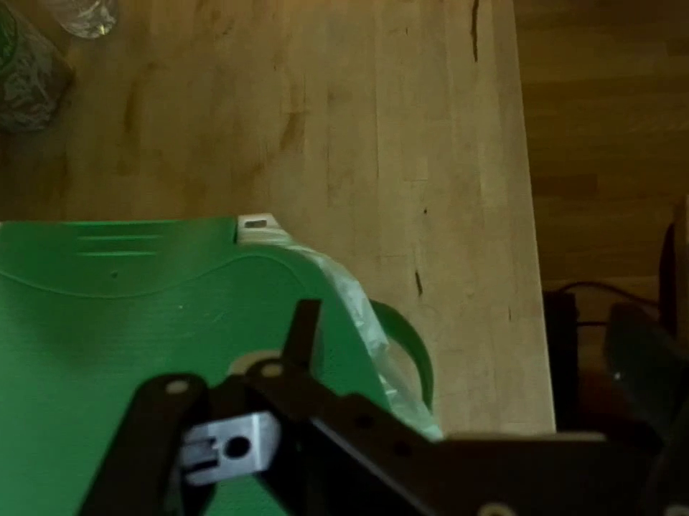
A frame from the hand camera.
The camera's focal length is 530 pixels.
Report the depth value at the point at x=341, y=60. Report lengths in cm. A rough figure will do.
roughly 52 cm
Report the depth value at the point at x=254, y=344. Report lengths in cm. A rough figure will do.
roughly 22 cm
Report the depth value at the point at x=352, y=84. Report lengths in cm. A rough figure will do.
roughly 51 cm
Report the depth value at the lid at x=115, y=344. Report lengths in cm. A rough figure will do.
roughly 23 cm
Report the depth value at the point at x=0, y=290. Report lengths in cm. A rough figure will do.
roughly 24 cm
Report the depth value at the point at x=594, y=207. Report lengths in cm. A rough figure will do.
roughly 136 cm
